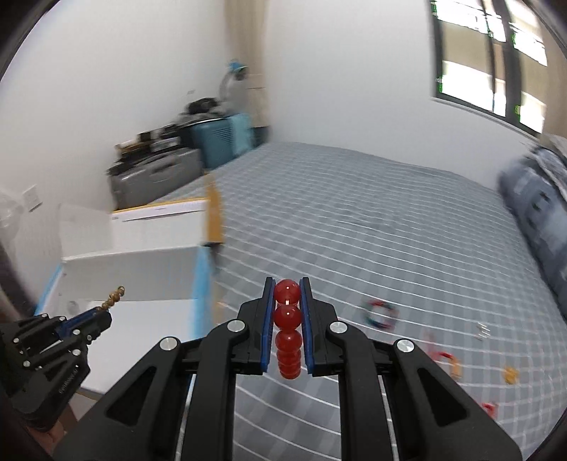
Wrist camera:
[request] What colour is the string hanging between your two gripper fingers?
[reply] It is dark red.
[request] Estimate the distance between the camera and the surface at (276, 88). I need it in cm. A rough figure will do. Digits only.
[reply] 113
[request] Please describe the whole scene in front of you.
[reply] I'm looking over a bed with a grey striped sheet, with a few small colourful loops and bits scattered on it and a pillow at the right edge. My black gripper is in front with a string of round beads between its fingers. On the left there is an open white box, with cases and other items stacked behind it near a white wall, and a window is at the upper right.
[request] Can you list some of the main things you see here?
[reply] Bed, beads, open box, window, pillow, grey case.
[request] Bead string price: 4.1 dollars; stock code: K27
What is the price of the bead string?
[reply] The bead string costs 4.1 dollars.
